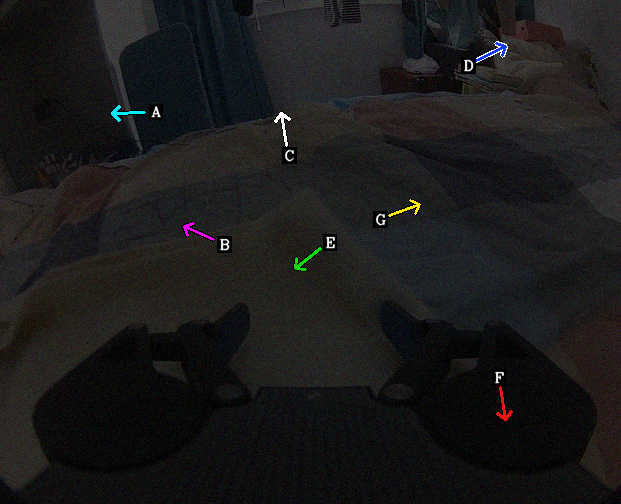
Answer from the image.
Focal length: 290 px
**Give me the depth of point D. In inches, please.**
43.1 in from the camera.

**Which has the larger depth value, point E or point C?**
Point C, it's more distant.

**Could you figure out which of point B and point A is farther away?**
Point A is farther.

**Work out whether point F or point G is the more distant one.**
Point G is further away.

